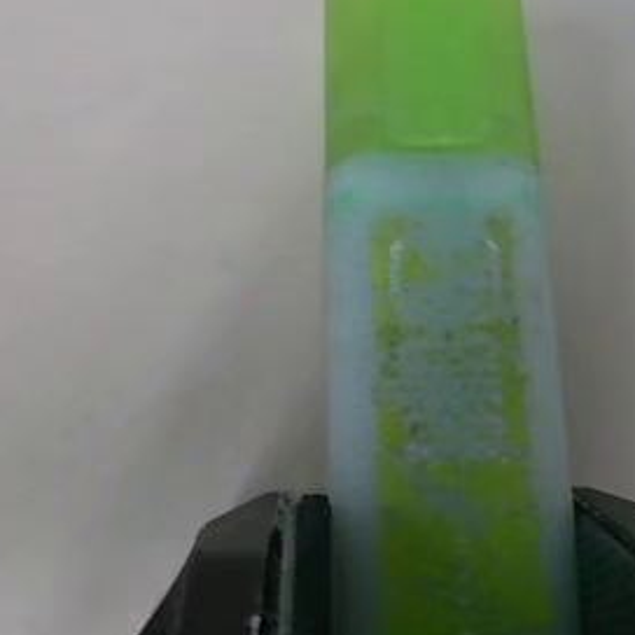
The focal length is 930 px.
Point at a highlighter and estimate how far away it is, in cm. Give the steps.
Location: (440, 428)
Endpoints: (330, 427), (563, 420)
Apparent size = √((563 - 330)² + (427 - 420)²) = 233 px
True size ≈ 2.2 cm
Distance from the camera = focal length · true size / apparent size = 930 · 2.2 / 233 = 8.8 cm
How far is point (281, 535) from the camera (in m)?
0.076
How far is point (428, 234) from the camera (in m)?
0.091
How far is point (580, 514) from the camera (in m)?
0.083
